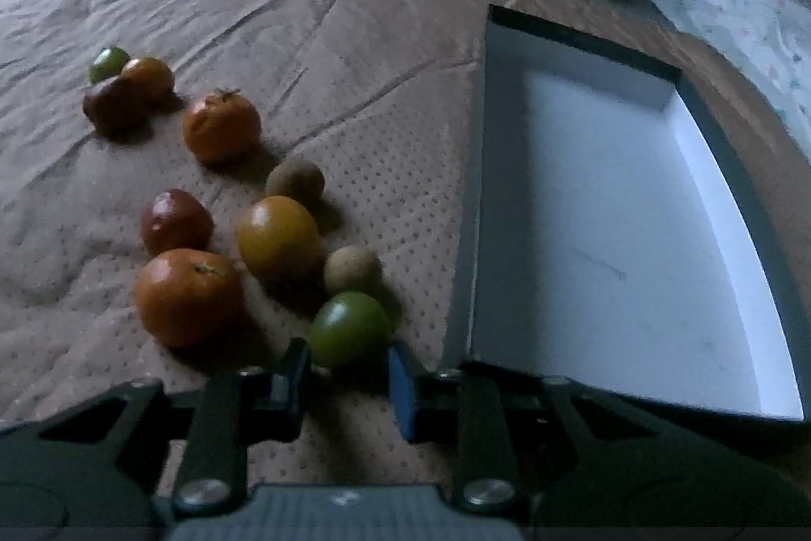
How wide is the small orange at pixel [222, 125] where the fingers would close on it? 3.8 centimeters.
I'd like to know which is nearer the camera: the green fruit at pixel [352, 326] or the small orange at pixel [222, 125]. The green fruit.
How far back from the lens is the orange fruit at pixel [185, 293]? 15.4 centimeters.
Find the distance between the orange fruit at pixel [185, 293] and the green fruit at pixel [352, 326]. 5.6 centimeters.
